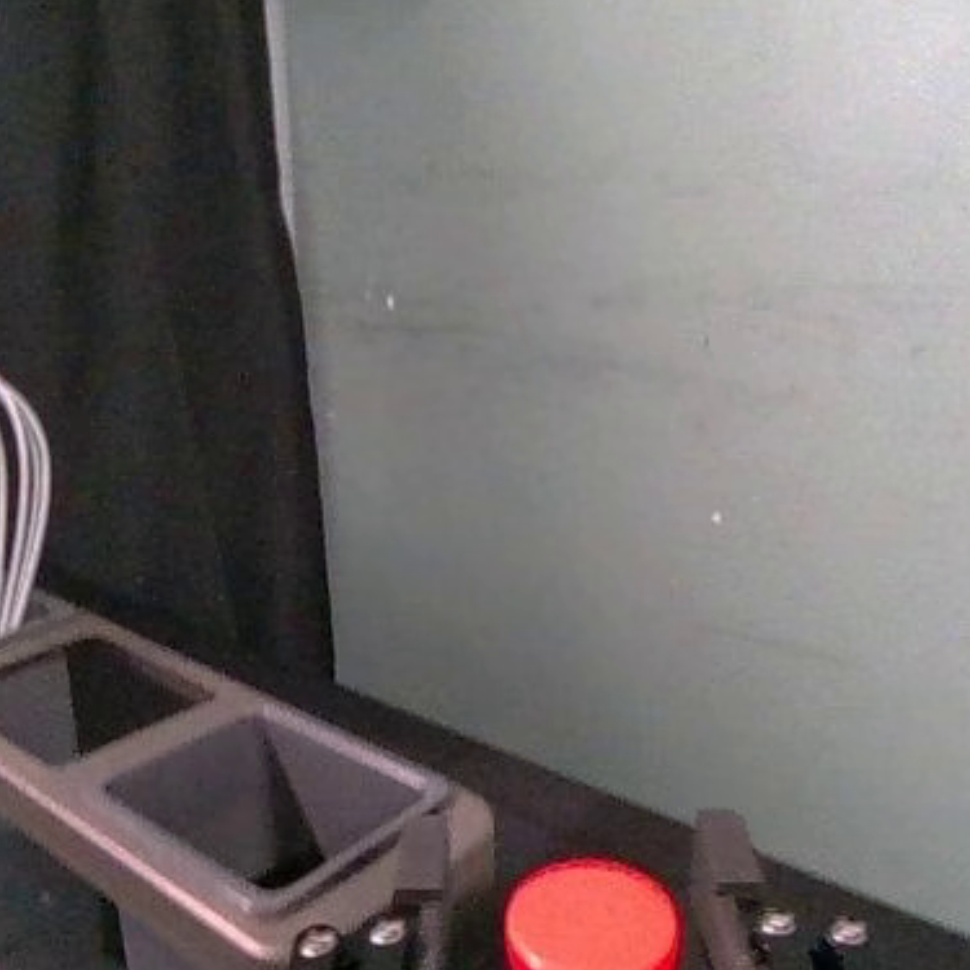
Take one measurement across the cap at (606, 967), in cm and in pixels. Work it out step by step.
Actual size ≈ 2.8 cm
Edge pixels: (505, 967), (681, 967)
Apparent size = 681 - 505 = 176 px
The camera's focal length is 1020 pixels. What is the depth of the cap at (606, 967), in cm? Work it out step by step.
Distance = focal length · actual size / apparent size = 1020 · 2.8 / 176 = 16.2 cm
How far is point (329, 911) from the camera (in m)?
0.181
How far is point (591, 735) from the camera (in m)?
0.881
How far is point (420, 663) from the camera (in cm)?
98.9
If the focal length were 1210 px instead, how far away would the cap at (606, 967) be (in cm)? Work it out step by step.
Distance = focal length · actual size / apparent size = 1210 · 2.8 / 176 = 19.2 cm
